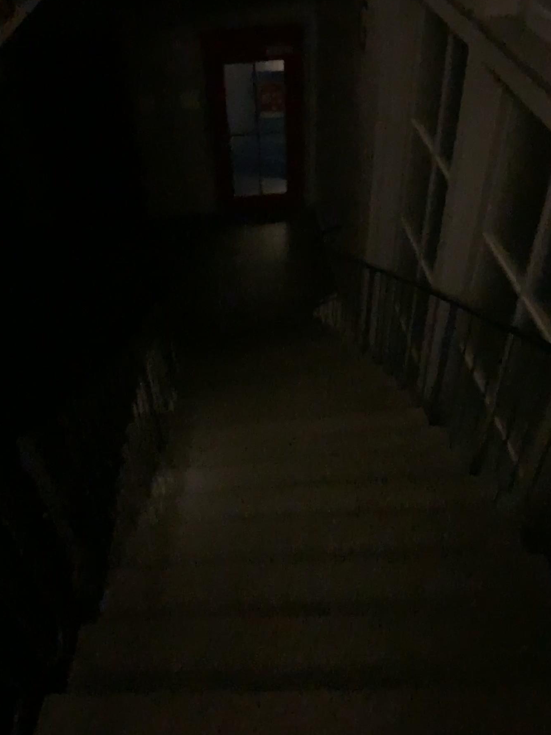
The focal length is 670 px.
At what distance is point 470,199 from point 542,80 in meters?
1.19

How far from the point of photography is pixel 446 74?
4.25 meters

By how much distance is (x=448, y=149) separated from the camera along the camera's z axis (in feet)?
14.4

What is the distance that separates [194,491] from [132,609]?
103 centimetres

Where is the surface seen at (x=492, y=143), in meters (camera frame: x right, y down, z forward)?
(1.18, -1.22, 3.63)

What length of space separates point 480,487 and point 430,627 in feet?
3.45

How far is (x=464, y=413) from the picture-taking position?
3.40 meters

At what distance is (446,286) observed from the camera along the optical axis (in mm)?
4190

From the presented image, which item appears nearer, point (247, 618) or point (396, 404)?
point (247, 618)

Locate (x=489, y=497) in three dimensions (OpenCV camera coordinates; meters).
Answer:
(0.95, 0.58, 2.95)

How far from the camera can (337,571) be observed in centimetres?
247

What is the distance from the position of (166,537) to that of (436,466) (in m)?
1.41

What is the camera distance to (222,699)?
5.93ft

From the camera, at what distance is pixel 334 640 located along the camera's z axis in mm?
2087

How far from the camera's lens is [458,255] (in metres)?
4.05

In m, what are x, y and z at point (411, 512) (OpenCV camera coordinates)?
(0.60, 0.64, 2.91)

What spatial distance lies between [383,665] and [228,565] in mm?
757

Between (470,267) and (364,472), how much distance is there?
4.79ft

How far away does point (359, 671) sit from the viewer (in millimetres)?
1955
